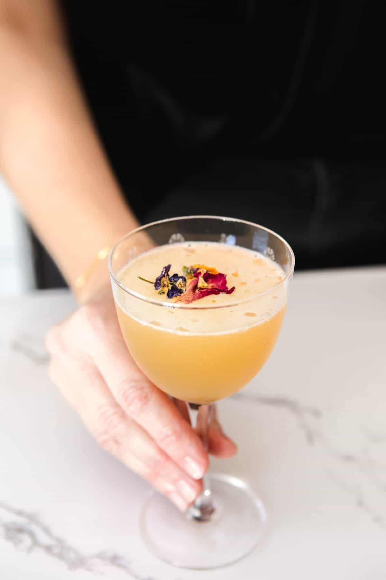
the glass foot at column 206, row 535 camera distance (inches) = 17.1
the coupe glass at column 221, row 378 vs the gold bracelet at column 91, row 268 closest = coupe glass
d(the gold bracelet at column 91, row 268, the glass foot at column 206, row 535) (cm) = 16.2
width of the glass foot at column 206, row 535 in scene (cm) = 6.0
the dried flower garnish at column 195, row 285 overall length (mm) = 42
